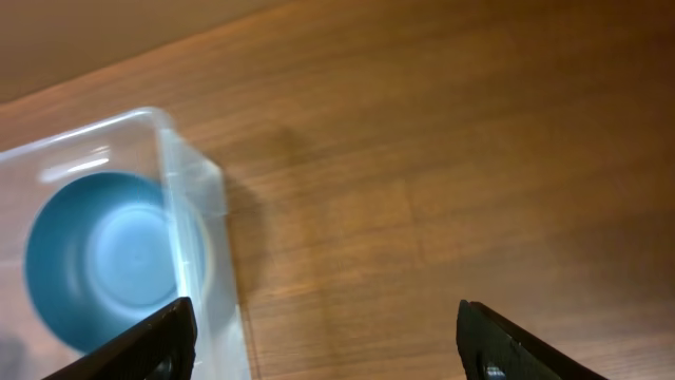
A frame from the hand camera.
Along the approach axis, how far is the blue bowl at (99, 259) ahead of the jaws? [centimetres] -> 26.5 centimetres
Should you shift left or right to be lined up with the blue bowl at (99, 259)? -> left
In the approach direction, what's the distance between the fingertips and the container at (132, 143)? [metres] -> 0.267 metres
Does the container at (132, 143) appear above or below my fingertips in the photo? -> above
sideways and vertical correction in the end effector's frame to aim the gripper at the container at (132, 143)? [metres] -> left: 0.211 metres, down: 0.032 metres
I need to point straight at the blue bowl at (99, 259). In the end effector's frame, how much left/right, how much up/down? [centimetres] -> left: 28.6 centimetres, down: 17.7 centimetres
